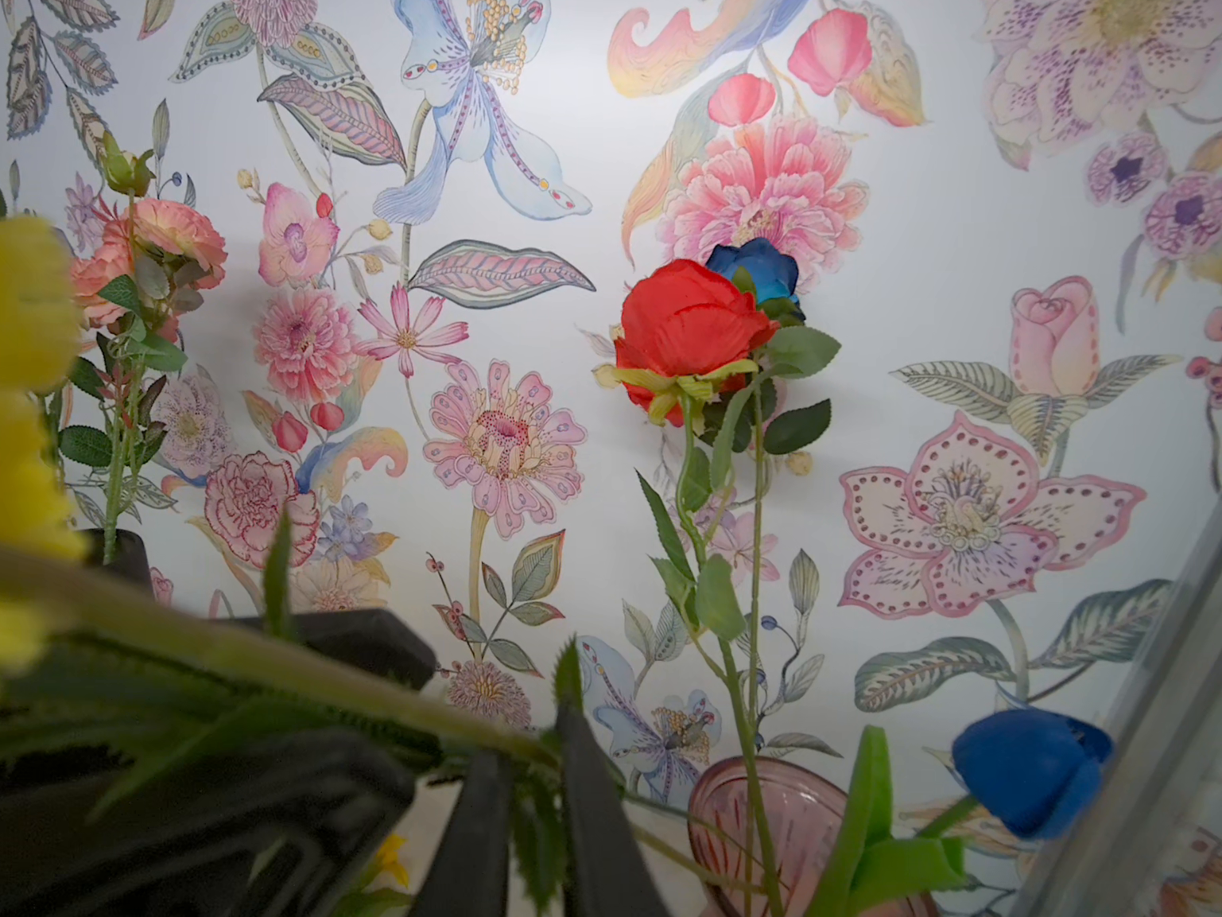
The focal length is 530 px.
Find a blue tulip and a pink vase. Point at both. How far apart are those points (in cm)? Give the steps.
Blue tulip: pixel (1032, 756), depth ≈ 18.4 cm
Pink vase: pixel (804, 802), depth ≈ 26.1 cm
Gap across the image ≈ 7.4 cm
Depth gap = 26.1 − 18.4 = 7.7 cm
Straight-line distance = √(gap across the image² + depth gap²) = √(7.4² + 7.7²) = 10.7 cm
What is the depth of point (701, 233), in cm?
39.0
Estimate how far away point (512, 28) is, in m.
0.40
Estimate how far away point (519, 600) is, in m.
0.51
